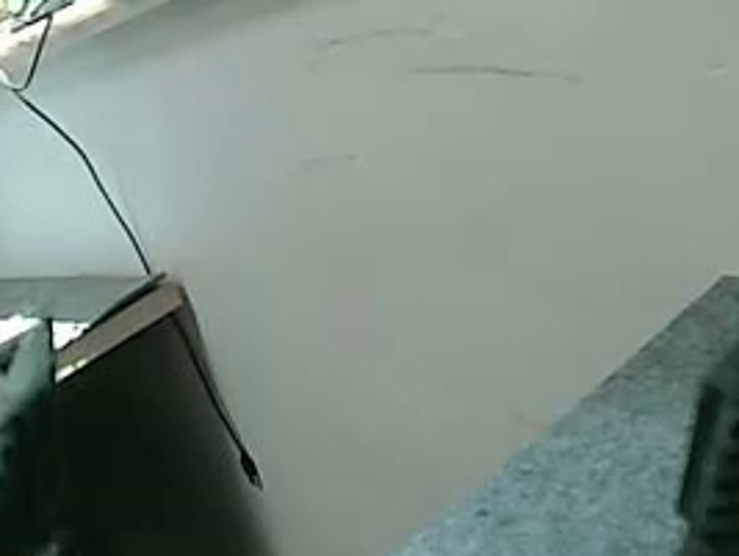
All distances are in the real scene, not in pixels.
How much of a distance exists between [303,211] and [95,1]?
0.899ft

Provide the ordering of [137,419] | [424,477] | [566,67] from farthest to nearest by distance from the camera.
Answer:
[137,419] → [424,477] → [566,67]

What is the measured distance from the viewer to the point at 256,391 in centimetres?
123.4

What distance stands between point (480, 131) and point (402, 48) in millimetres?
78

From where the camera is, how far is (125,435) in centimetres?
152.5

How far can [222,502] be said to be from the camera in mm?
1396

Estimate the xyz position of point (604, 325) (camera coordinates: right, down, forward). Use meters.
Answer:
(0.143, 0.027, 0.809)

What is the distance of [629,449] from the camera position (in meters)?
0.571

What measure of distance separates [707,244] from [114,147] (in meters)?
0.692

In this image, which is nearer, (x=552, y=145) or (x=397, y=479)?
(x=552, y=145)

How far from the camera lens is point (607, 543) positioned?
511mm

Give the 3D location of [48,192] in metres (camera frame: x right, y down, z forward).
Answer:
(-0.373, -0.097, 1.425)

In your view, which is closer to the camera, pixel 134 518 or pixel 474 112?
pixel 474 112

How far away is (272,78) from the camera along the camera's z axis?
3.177ft

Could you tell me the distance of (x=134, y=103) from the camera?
3.835 feet

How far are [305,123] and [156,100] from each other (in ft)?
0.749

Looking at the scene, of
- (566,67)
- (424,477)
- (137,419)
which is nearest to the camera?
(566,67)

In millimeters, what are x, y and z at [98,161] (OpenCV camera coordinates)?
(-283, -120, 1287)

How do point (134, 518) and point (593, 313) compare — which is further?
point (134, 518)

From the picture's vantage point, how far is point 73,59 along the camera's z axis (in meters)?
1.225

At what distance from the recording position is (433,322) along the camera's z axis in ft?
3.120

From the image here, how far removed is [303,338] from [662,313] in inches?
16.52

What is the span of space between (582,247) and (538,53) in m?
0.125
